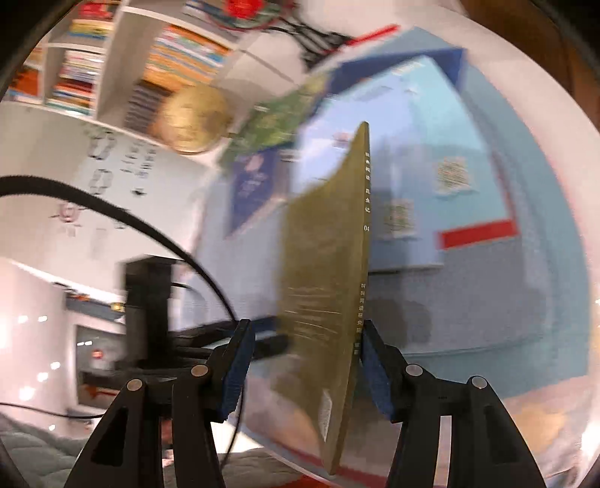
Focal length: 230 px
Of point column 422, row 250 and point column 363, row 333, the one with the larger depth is point column 422, row 250.
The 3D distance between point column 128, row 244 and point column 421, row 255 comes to 194.4 centimetres.
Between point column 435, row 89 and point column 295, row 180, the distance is 21.2 centimetres.
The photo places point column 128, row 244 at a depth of 144.3 centimetres.
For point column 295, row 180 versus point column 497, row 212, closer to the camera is point column 497, row 212.
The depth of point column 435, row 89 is 15.9 centimetres.
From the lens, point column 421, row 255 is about 15.3 centimetres away.
